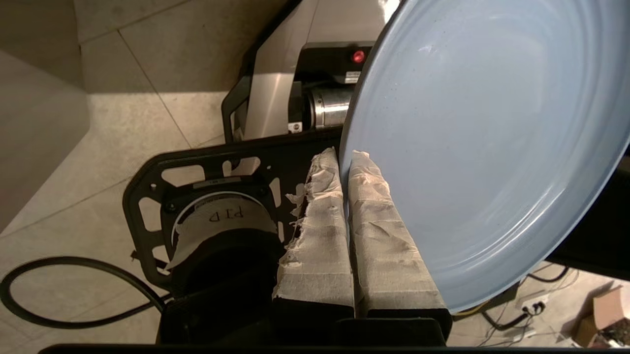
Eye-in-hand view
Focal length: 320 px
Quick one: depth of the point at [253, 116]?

679 mm

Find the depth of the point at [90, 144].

793 mm

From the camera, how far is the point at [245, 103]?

675 mm

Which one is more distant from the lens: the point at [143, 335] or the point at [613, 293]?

the point at [613, 293]

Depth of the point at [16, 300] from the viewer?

913 mm

